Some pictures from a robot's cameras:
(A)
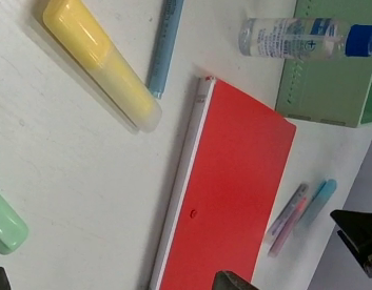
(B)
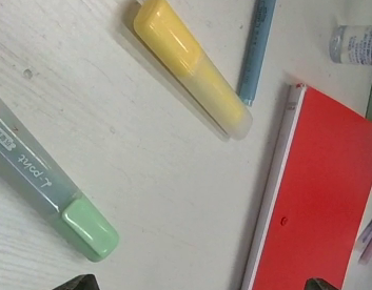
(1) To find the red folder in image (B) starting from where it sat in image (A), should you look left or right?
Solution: right
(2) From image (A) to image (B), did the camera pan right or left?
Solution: left
